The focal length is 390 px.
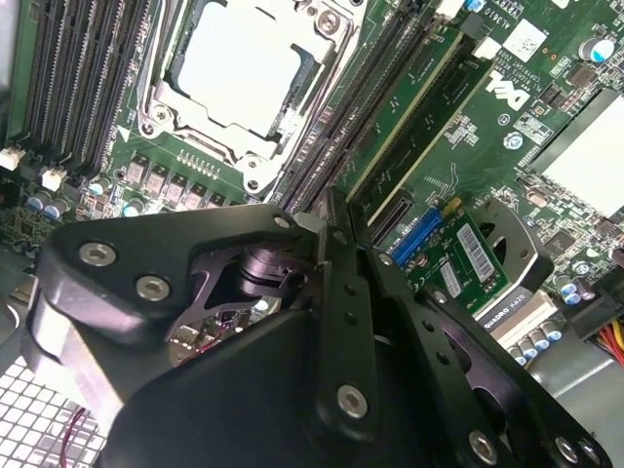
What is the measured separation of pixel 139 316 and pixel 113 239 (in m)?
0.020

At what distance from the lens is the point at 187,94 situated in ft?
0.551

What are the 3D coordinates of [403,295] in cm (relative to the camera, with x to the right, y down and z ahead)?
(2.7, 1.9, 11.3)

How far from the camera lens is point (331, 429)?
6.0cm

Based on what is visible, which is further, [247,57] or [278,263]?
[247,57]

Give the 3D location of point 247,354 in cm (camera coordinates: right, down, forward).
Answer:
(-1.2, 2.3, 7.2)

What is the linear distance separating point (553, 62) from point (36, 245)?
11.10 inches

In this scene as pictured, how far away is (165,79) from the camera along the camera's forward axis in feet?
0.543

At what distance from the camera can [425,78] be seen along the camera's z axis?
0.149m

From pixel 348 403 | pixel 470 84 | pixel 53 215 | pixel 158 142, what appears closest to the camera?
pixel 348 403

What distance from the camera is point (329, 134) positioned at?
178 millimetres

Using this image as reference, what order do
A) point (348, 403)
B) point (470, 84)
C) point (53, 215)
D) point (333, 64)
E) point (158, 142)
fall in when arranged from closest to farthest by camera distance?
1. point (348, 403)
2. point (470, 84)
3. point (333, 64)
4. point (158, 142)
5. point (53, 215)

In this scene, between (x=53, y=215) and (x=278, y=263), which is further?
(x=53, y=215)

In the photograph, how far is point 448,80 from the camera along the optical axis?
0.512 ft

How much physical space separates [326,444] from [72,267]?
2.04 inches

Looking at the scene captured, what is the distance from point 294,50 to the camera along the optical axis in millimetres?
155

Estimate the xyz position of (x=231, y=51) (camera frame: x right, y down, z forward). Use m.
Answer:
(-0.032, -0.073, 0.156)

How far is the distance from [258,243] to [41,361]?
54 millimetres

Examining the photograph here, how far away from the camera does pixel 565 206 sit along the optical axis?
0.191 meters

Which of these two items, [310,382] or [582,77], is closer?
[310,382]

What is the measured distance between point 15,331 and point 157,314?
7.22 inches

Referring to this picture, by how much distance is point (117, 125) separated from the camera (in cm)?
18.3

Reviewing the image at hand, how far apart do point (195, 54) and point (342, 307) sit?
4.96 inches
